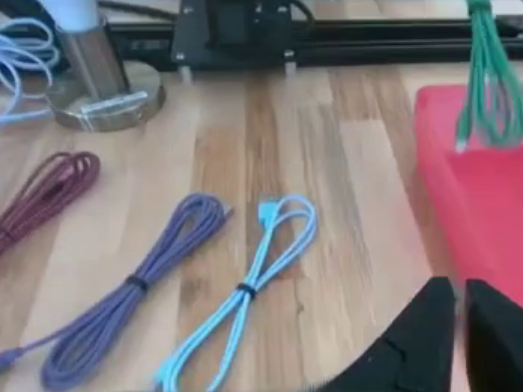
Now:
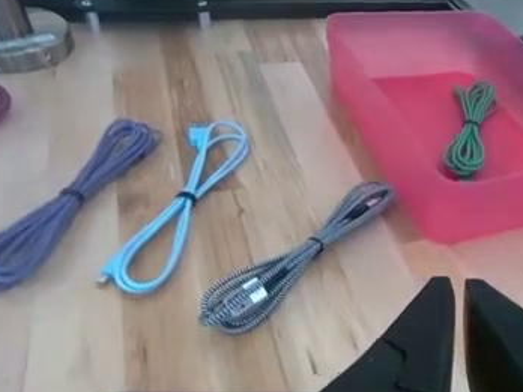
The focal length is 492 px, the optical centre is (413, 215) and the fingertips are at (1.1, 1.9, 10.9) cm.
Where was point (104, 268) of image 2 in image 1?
[156, 373]
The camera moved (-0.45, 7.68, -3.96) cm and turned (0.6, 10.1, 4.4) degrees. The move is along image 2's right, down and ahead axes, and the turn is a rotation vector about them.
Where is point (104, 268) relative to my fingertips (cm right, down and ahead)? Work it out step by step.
In image 1: (156, 373)
Lens distortion: small
With the camera's turn undone = (156, 373) rotated by (-0.6, -10.1, -4.4) degrees = (47, 423)
Shift in y = 423 − 268 = 155 px
Pixels from centre = 423 − 215 = 208 px
Depth = (focal length × move down − pixels from centre × move ahead) / shift = (492 × 7.68 − 208 × (-3.96)) / 155 = (3778.56 − (-823.68)) / 155 = 4602.24 / 155 = 29.7 cm
Right of the camera ≈ -18.9 cm
Down from the camera ≈ 3.2 cm
From the fingertips = (right, down, depth) − fingertips = (-18.9, 3.2, 29.7) − (1.1, 1.9, 10.9) = (-20.0, 1.3, 18.8) cm
Between the fingers? no
